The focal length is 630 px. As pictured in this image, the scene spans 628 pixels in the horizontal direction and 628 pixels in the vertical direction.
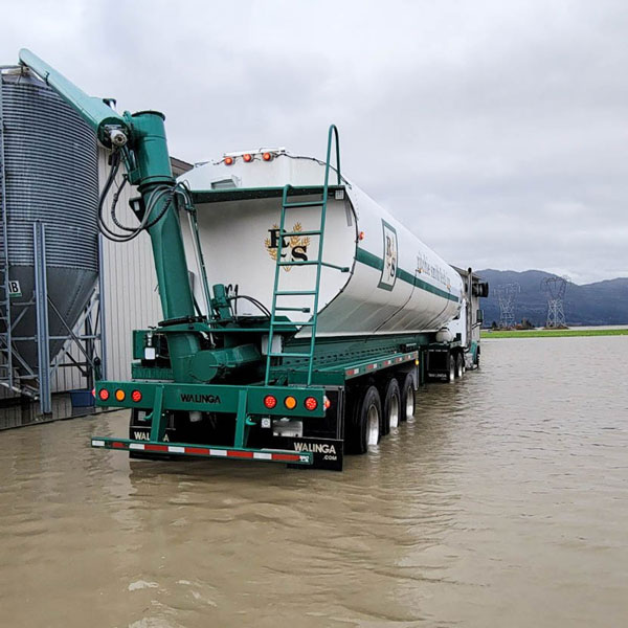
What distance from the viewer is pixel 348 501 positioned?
609 centimetres

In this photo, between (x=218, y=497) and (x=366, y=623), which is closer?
(x=366, y=623)

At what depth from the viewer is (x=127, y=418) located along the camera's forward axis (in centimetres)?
1162

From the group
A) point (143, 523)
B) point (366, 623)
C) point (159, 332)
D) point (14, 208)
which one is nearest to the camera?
point (366, 623)

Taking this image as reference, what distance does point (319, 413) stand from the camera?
20.6 feet

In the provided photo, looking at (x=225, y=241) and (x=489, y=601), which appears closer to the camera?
(x=489, y=601)

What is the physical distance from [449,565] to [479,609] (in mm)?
690

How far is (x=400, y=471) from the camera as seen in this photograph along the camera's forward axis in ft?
24.1

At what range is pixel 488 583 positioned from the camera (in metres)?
4.18

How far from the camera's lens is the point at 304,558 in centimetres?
462

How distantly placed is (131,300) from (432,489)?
1050 cm

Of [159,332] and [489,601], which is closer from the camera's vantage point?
[489,601]

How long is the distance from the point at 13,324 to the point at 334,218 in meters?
6.68

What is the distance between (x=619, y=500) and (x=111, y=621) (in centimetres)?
478

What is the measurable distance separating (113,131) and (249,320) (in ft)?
8.23

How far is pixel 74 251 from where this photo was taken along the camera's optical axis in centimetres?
1118

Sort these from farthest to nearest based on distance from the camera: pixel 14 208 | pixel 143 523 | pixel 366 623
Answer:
1. pixel 14 208
2. pixel 143 523
3. pixel 366 623

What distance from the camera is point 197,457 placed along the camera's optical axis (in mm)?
6766

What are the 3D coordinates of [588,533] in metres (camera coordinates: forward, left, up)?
(5.20, -2.26, -1.80)

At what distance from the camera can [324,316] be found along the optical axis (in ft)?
24.2

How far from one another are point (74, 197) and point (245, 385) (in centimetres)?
593

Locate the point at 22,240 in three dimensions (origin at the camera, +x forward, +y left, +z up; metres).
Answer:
(10.60, 4.88, 1.23)

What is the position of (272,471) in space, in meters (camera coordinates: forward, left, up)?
(7.25, 0.47, -1.80)
